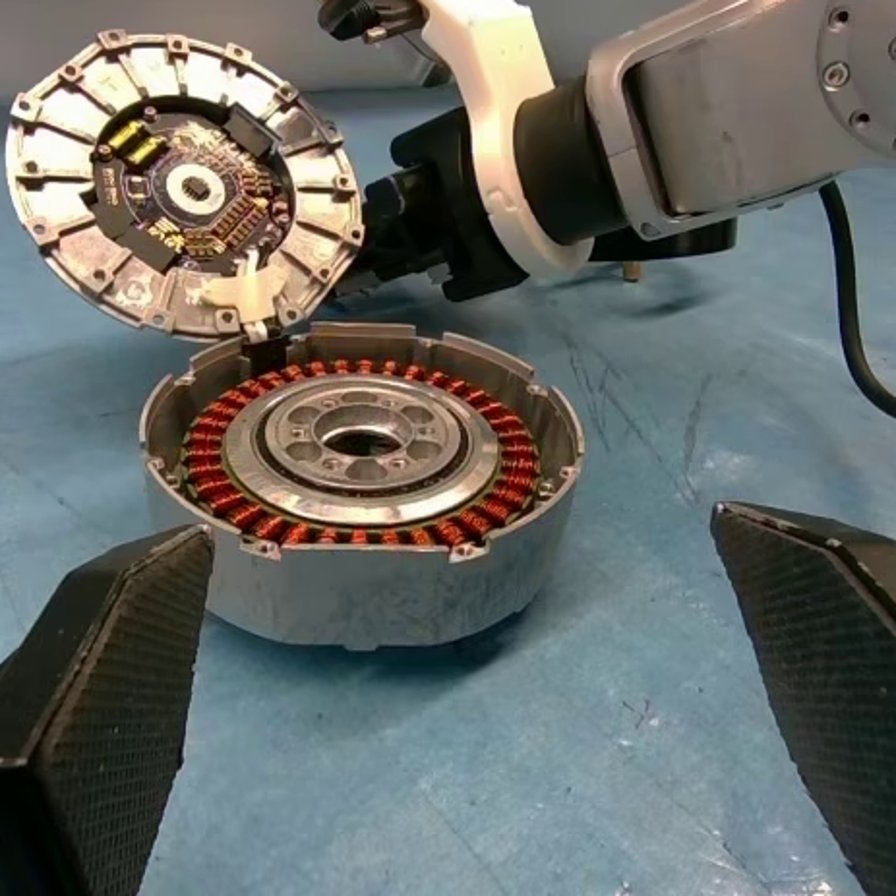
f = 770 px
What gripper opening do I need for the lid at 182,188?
8.5 centimetres
